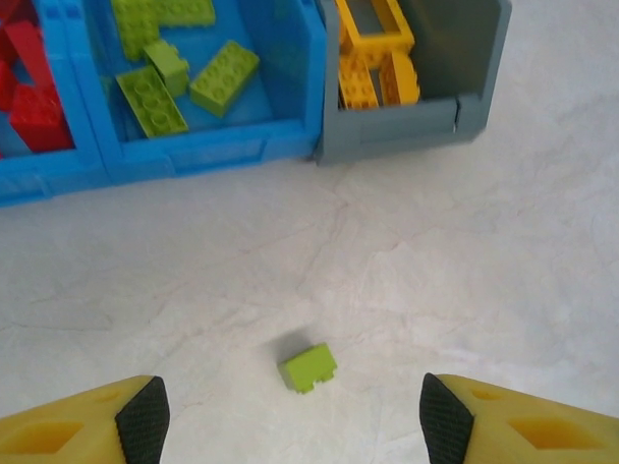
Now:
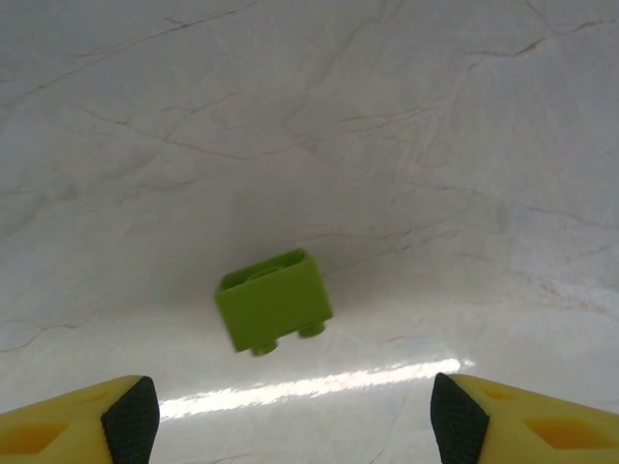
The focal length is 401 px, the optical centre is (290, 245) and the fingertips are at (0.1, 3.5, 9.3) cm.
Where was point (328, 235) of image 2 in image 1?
[325, 338]
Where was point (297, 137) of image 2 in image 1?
[303, 295]
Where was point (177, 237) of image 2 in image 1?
[252, 348]
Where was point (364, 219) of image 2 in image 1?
[340, 329]
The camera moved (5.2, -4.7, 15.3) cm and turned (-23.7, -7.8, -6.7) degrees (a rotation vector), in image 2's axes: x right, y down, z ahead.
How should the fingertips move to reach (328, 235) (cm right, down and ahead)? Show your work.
In image 1: (325, 338)
Lens distortion: small
With the camera's turn undone = (325, 338) rotated by (23.7, 7.8, 6.7) degrees = (380, 177)
Parallax in y = 177 − 235 = -58 px
Pixels from centre = 177 − 245 = -68 px
Depth = (focal length × move down − pixels from centre × move ahead) / parallax = (401 × (-4.7) − (-68) × 15.3) / (-58) = (-1884.7 − (-1040.4)) / (-58) = -844.3 / (-58) = 14.6 cm
Right of the camera = (x − centre x) × depth / focal length = (328 − 290) × 14.6 / 401 = 1.4 cm
Down from the camera = (y − centre y) × depth / focal length = (235 − 245) × 14.6 / 401 = -0.4 cm
Offset = (right, down, depth) − fingertips = (1.4, -0.4, 14.6) − (0.1, 3.5, 9.3) = (1.3, -3.9, 5.3) cm
Between the fingers? no
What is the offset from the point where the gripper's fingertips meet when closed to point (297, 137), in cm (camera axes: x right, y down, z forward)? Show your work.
In image 1: (303, 295)
Lens distortion: small
With the camera's turn undone = (303, 295) rotated by (23.7, 7.8, 6.7) degrees = (364, 130)
Parallax in x = 364 − 297 = 67 px
Pixels from centre = 364 − 290 = 74 px
Depth = (focal length × move right − pixels from centre × move ahead) / parallax = (401 × 5.2 − 74 × 15.3) / 67 = (2085.2 − 1132.2) / 67 = 953 / 67 = 14.2 cm
Right of the camera = (x − centre x) × depth / focal length = (297 − 290) × 14.2 / 401 = 0.2 cm
Down from the camera = (y − centre y) × depth / focal length = (137 − 245) × 14.2 / 401 = -3.8 cm
Offset = (right, down, depth) − fingertips = (0.2, -3.8, 14.2) − (0.1, 3.5, 9.3) = (0.1, -7.3, 4.9) cm
Between the fingers? no
